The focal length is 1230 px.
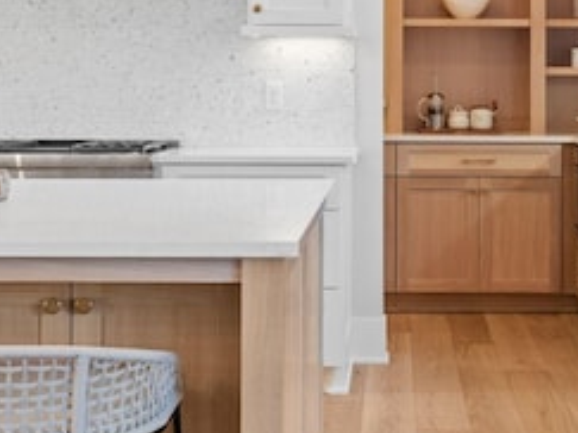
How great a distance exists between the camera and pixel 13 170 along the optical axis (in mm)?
4488

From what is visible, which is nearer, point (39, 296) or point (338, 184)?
point (39, 296)

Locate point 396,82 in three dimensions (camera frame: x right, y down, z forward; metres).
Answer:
(0.55, -0.68, 6.20)

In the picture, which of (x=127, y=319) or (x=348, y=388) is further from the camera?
(x=348, y=388)

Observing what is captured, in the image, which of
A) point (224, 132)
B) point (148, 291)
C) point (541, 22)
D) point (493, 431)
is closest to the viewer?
point (148, 291)

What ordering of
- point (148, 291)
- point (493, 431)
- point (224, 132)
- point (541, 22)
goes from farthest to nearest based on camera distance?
point (541, 22) → point (224, 132) → point (493, 431) → point (148, 291)

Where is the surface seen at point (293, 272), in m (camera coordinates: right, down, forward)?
(0.01, 0.11, 2.41)

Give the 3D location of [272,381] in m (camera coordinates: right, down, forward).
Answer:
(-0.03, 0.29, 2.22)

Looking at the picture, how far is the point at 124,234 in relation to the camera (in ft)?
7.43

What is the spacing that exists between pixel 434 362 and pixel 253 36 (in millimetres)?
1497

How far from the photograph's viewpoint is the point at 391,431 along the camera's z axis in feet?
13.3

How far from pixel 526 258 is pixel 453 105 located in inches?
40.2

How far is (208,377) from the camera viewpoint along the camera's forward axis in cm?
251

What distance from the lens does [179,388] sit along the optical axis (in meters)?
2.32

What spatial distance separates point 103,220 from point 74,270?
0.27 metres

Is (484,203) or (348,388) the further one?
(484,203)

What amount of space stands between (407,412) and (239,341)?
6.20ft

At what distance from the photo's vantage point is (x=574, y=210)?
18.8ft

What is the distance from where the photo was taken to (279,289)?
2201 millimetres

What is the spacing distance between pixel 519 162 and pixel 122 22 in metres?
1.99

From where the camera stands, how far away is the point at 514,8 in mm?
6362

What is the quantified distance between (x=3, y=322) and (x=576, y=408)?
2409mm

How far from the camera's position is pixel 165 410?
2.22 metres
